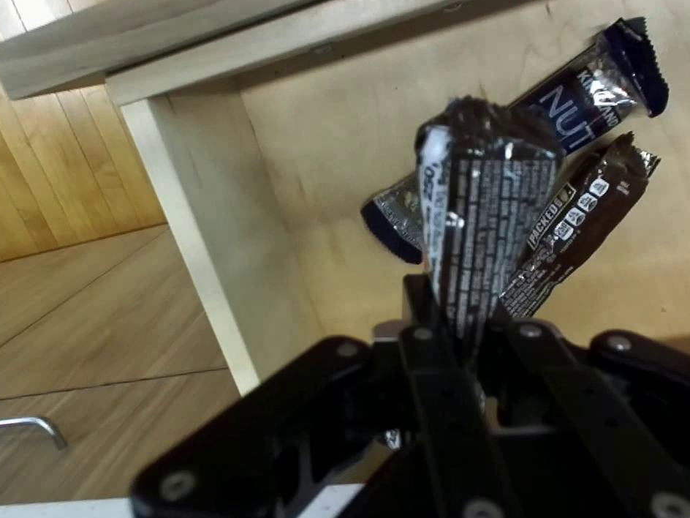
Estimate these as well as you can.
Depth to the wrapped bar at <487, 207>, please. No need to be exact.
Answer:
~12 centimeters.
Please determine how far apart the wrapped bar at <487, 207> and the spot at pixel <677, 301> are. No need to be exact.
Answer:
~23 centimeters.
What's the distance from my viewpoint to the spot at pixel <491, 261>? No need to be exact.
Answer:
~13 centimeters.
